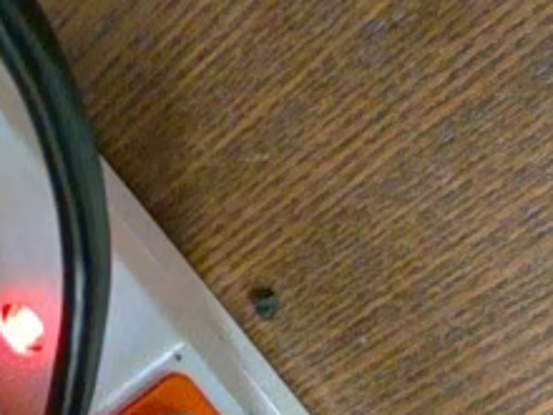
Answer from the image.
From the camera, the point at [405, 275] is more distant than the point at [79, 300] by 25 mm.
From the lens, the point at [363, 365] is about 119 mm away.
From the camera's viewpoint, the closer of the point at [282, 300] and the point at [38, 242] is the point at [38, 242].
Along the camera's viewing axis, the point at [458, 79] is 111 mm out.
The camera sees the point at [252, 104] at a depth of 115 mm.
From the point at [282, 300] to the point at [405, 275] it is 17 mm.
